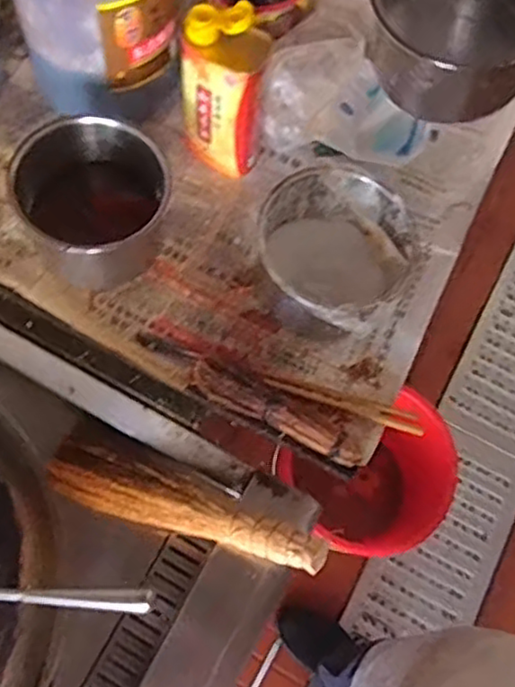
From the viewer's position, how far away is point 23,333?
2.469 feet

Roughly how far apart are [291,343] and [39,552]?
1.141ft

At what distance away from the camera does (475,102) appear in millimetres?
571

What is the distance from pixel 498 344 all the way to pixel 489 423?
0.664 ft

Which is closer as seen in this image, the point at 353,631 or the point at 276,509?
the point at 276,509

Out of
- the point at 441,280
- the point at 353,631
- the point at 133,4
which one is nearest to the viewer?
the point at 133,4

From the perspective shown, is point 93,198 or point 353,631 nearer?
point 93,198

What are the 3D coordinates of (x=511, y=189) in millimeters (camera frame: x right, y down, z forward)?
(630, -382, 1735)

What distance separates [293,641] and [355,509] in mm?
303

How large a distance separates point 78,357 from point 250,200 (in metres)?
0.267

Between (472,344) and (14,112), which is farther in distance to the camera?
(472,344)

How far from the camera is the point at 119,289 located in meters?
0.714

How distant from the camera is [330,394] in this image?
2.236 feet

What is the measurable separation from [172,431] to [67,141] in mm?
324

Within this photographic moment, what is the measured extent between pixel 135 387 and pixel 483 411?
111.7cm

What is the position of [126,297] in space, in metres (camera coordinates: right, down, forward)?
(-0.141, -0.049, 0.713)

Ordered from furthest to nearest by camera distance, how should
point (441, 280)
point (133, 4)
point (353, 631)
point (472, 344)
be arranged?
1. point (472, 344)
2. point (353, 631)
3. point (441, 280)
4. point (133, 4)

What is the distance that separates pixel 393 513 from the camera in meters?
1.466

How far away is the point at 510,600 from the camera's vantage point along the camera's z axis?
57.52 inches

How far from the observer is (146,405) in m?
0.731

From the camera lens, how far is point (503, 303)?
5.697 feet

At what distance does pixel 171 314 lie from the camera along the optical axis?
71.2cm

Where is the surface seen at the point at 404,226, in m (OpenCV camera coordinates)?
(0.146, -0.117, 0.691)
